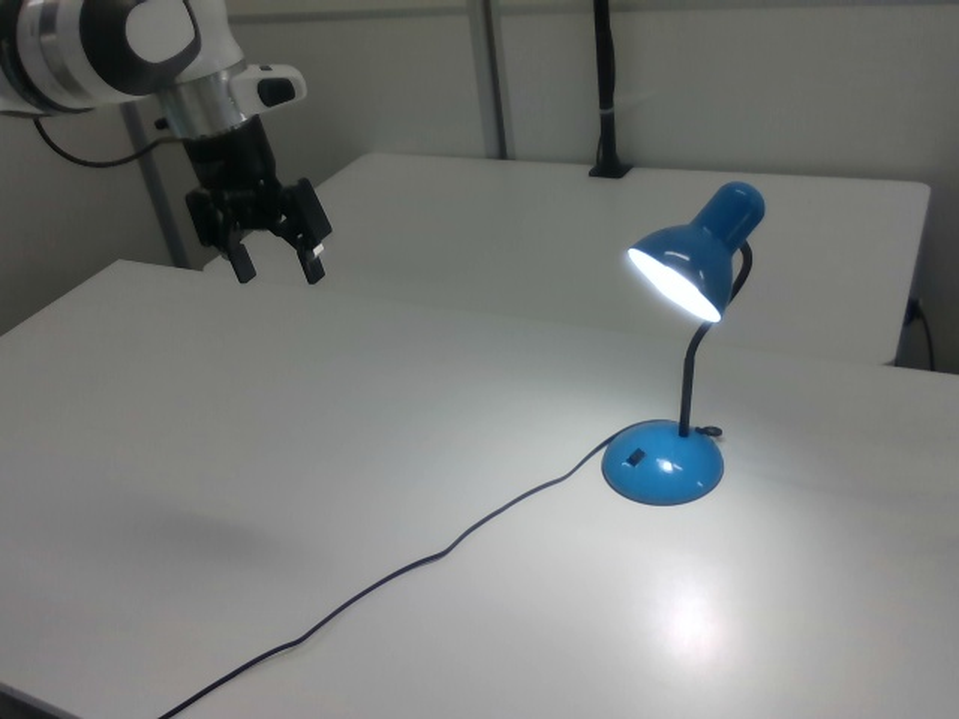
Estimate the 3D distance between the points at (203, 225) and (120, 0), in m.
0.269
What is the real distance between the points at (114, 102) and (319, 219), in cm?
21.2
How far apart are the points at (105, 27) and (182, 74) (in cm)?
10.2
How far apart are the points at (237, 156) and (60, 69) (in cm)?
16.9
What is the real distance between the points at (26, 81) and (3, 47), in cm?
2.9
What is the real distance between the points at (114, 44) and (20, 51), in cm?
8.6
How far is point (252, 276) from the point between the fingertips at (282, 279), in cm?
4.4
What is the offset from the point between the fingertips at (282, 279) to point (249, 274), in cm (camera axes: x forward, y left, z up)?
1.9, 3.9, 0.6
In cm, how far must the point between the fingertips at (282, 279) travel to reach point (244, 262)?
4.7
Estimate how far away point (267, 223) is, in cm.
87.4
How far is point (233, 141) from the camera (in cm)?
82.6
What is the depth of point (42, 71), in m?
0.711
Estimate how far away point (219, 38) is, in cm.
79.4
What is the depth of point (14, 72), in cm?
72.4
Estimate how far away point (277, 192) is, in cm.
86.2
